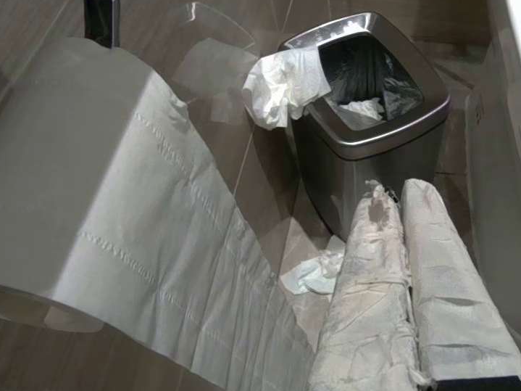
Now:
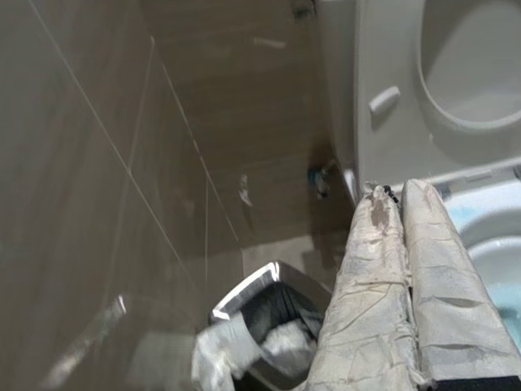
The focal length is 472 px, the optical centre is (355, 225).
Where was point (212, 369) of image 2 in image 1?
[268, 94]
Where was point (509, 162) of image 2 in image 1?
out of view
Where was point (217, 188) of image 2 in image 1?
out of view
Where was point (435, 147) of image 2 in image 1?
out of view
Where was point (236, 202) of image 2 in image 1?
out of view
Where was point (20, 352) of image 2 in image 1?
out of view
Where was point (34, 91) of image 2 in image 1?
out of view
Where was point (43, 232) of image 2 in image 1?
out of view
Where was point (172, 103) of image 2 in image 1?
out of view
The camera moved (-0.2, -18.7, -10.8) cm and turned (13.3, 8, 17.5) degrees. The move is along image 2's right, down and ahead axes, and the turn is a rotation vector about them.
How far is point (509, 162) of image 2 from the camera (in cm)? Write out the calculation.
In image 1: out of view, so can't triangulate
Depth ≈ 71.0 cm
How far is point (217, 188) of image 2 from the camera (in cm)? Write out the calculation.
In image 1: out of view, so can't triangulate
Depth ≈ 105.2 cm
